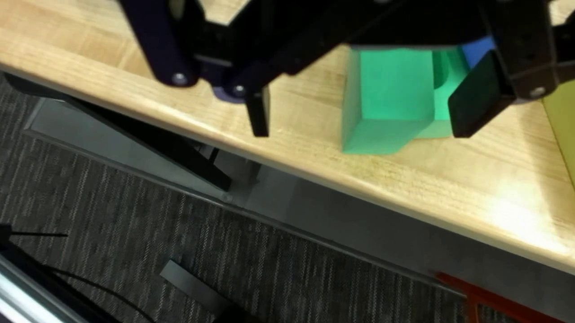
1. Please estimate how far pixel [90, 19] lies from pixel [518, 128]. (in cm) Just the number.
34.8
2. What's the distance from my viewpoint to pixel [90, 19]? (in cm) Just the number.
26.8
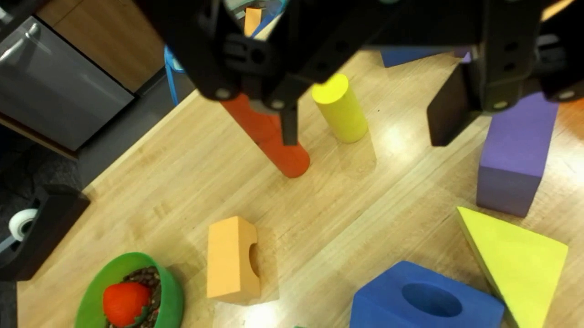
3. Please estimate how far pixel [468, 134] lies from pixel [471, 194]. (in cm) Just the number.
7.3
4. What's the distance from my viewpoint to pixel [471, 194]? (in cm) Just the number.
34.8
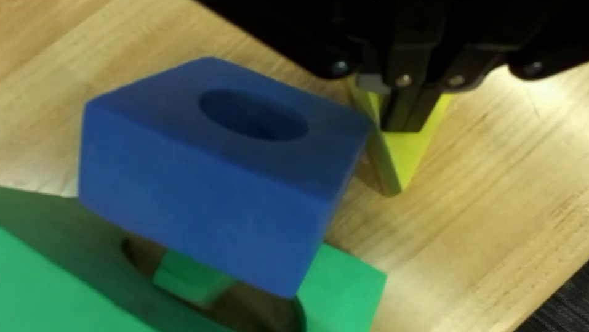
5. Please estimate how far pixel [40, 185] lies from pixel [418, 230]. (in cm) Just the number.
21.6
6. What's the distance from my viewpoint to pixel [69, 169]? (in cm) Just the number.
26.4
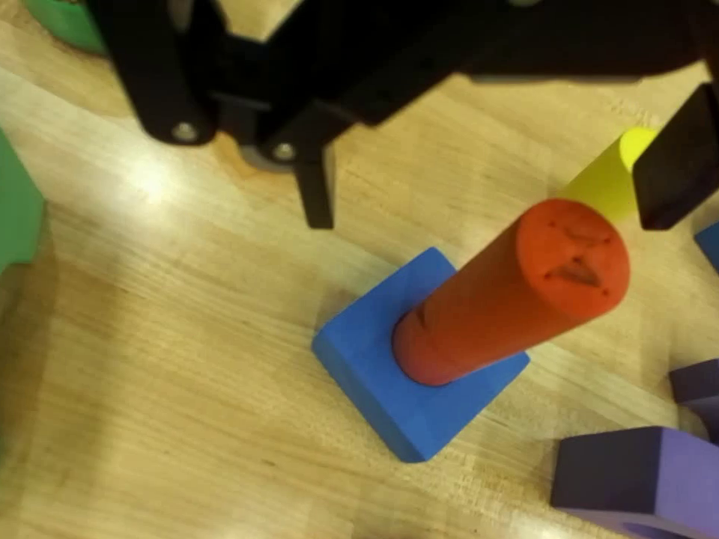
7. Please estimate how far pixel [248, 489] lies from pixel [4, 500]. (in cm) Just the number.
9.1
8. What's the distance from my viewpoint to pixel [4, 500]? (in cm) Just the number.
21.2
